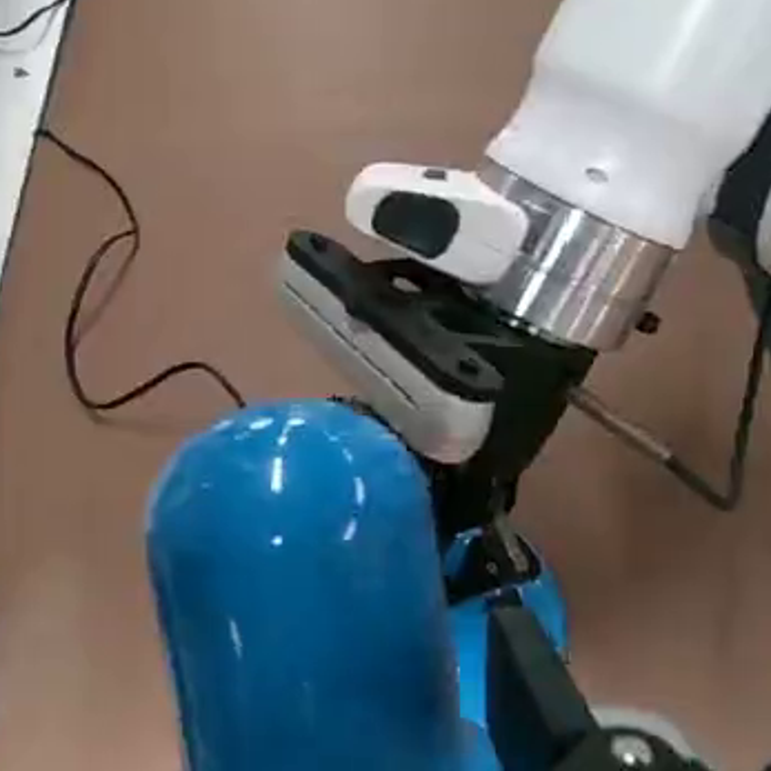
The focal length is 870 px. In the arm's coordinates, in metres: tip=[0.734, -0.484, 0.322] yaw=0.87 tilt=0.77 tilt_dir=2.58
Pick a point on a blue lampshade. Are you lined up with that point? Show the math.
Blue lampshade: pixel (307, 616)
Spot straight below the gripper: (240, 618)
Gap right in the image ≈ 0.014 m
Gap up in the image ≈ -0.004 m
Image right, in the arm's axes = (cos(yaw), sin(yaw)) = (cos(0.87), sin(0.87)) = (0.645, 0.764)
Image up, in the arm's axes = (-sin(yaw), cos(yaw)) = (-0.764, 0.645)
Move = gap right × image right + gap up × image up = 0.014 × (0.645, 0.764) + (-0.004) × (-0.764, 0.645) = (0.012, 0.008) m
Goal = tip + move = (0.734, -0.484) + (0.012, 0.008) = (0.746, -0.476) m
Length of the move = √(0.012² + 0.008²) = 0.014 m
Lined up (within 0.02 m)? 0.014 < 0.02, so yes
